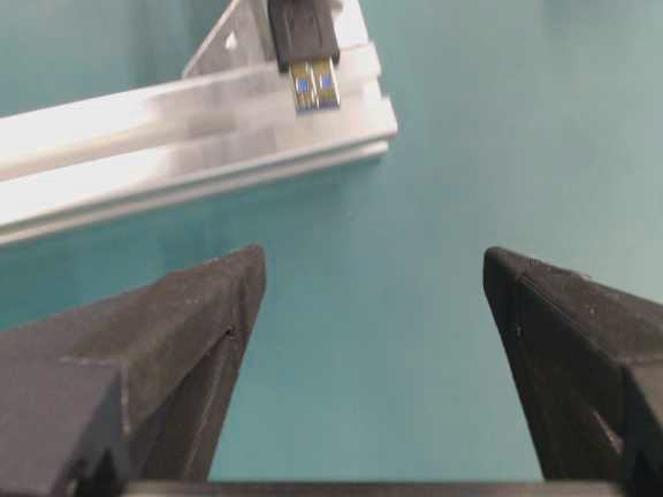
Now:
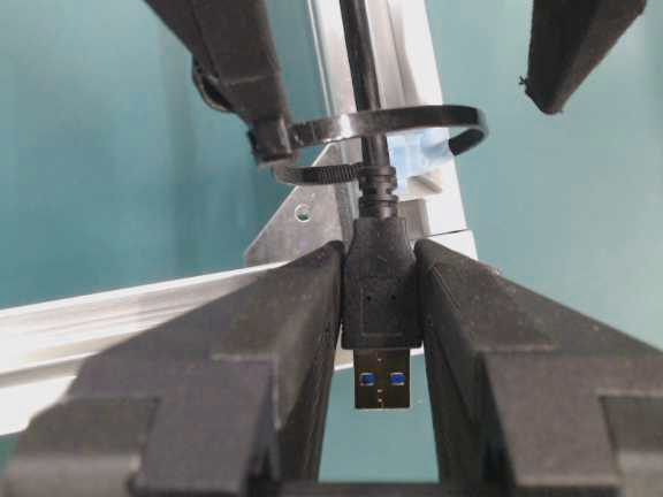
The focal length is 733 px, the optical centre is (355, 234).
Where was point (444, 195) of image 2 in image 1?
[346, 11]
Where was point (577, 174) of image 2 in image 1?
[469, 18]
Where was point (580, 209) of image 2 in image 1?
[475, 47]
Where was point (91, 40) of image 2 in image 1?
out of view
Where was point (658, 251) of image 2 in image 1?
[546, 78]
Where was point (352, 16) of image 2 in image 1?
out of view
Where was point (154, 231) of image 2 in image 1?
[108, 82]
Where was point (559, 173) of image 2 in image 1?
[454, 18]
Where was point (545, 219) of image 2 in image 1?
[445, 56]
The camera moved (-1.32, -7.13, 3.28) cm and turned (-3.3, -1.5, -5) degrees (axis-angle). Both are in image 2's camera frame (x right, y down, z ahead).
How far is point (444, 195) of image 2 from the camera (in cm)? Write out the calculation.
Match in image 1: (346, 11)
Lens distortion: small
Corrected for the turn = (346, 11) rotated by (3.3, 1.5, 5) degrees = (387, -35)
Shift in y = -35 - 195 = -230 px
Pixels from centre = -35 - 234 = -269 px
Depth = (focal length * move down - pixels from centre * move ahead) / shift = (733 * (-7.13) - (-269) * 3.28) / (-230) = (-5226.29 - (-882.32)) / (-230) = -4343.97 / (-230) = 18.9 cm
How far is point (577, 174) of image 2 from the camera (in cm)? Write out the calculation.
Match in image 1: (469, 18)
Lens distortion: small
Corrected for the turn = (469, 18) rotated by (3.3, 1.5, 5) degrees = (512, -18)
Shift in y = -18 - 174 = -192 px
Pixels from centre = -18 - 234 = -252 px
Depth = (focal length * move down - pixels from centre * move ahead) / shift = (733 * (-7.13) - (-252) * 3.28) / (-192) = (-5226.29 - (-826.56)) / (-192) = -4399.73 / (-192) = 22.9 cm
